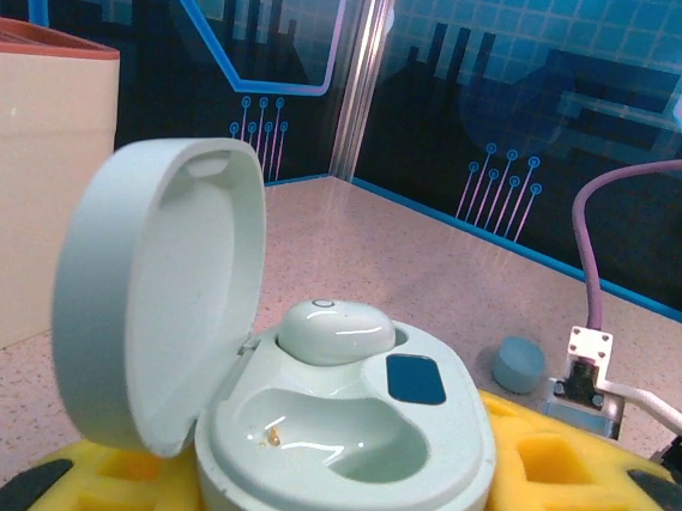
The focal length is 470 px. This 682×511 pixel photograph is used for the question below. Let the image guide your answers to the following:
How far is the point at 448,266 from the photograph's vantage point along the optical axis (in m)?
0.620

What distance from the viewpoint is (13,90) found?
0.257 meters

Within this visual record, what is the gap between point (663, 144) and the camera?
2.095 ft

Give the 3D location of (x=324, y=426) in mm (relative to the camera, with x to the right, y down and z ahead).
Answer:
(-2, 23, 63)

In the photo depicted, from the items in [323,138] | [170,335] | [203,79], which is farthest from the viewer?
[323,138]

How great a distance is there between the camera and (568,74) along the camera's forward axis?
2.248 feet

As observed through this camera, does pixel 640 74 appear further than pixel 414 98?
No

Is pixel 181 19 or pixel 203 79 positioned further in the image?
pixel 203 79

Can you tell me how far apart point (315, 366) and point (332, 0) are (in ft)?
2.627

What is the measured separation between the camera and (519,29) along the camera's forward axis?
70.9cm

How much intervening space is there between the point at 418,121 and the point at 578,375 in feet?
2.190

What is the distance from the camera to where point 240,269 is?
92 millimetres

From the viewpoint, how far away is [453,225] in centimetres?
83.4

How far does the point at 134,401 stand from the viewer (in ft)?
0.153

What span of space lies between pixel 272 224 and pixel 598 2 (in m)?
0.552

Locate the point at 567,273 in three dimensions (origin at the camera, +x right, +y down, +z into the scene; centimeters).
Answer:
(35.7, 2.8, 73.2)

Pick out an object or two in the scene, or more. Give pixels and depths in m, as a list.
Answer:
- seated earbud (329, 329): 0.077 m
- open charging case (352, 438): 0.062 m

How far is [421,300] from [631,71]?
0.458 metres
